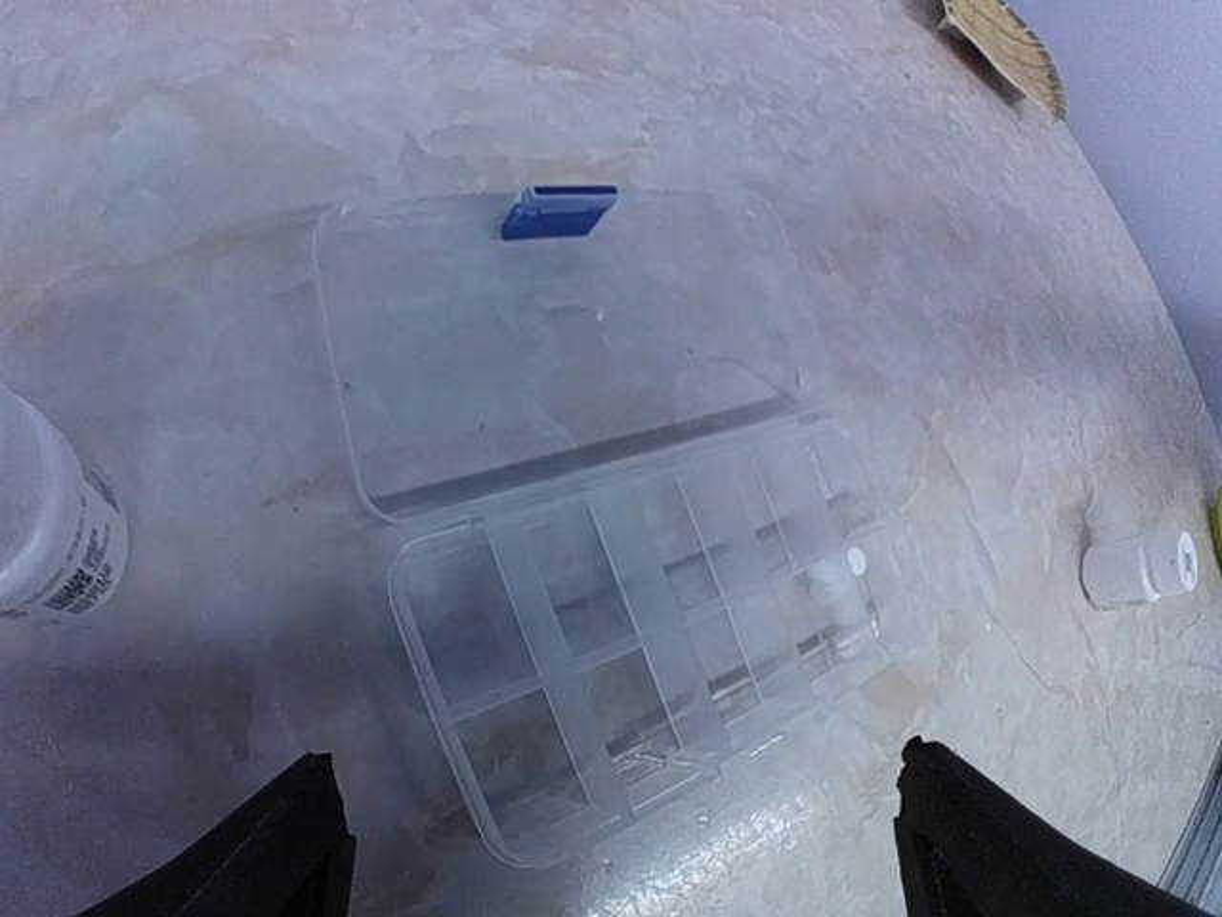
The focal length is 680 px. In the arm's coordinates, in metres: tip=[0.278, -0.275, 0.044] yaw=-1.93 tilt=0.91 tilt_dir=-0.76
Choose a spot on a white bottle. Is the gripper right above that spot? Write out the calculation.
White bottle: pixel (62, 516)
Spot straight below the gripper: (534, 772)
Offset right in the image ≈ -0.087 m
Offset up in the image ≈ 0.035 m
Image right, in the arm's axes = (cos(yaw), sin(yaw)) = (cos(-1.93), sin(-1.93)) = (-0.352, -0.936)
Image up, in the arm's axes = (-sin(yaw), cos(yaw)) = (0.936, -0.352)
Move = offset right × image right + offset up × image up = -0.087 × (-0.352, -0.936) + 0.035 × (0.936, -0.352) = (0.063, 0.069) m
Goal = tip + move = (0.278, -0.275) + (0.063, 0.069) = (0.341, -0.206) m
Length of the move = √(0.063² + 0.069²) = 0.093 m
Lined up (within 0.02 m)? 0.093 ≥ 0.02, so no
